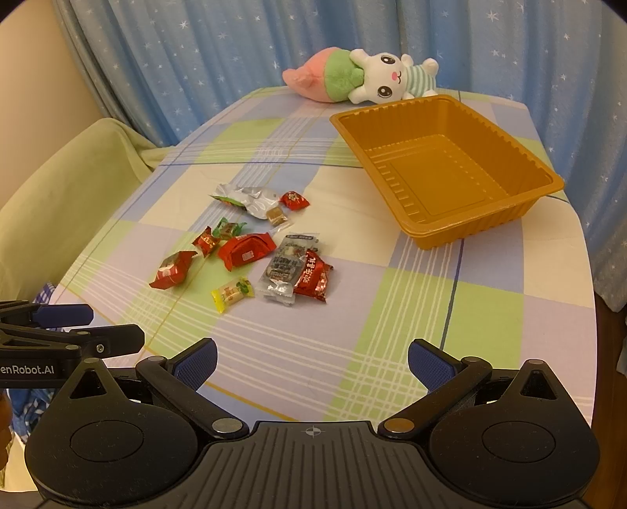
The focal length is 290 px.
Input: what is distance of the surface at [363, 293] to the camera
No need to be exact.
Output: 11 in.
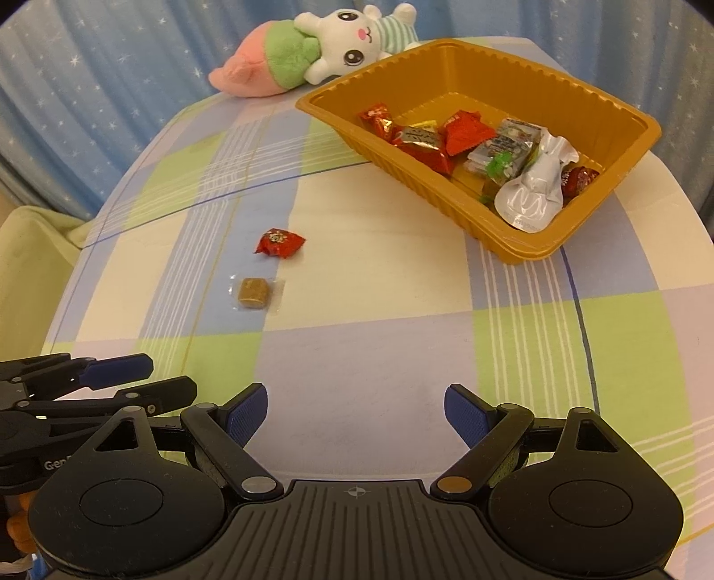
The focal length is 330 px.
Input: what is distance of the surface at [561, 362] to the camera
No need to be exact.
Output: 7 in.
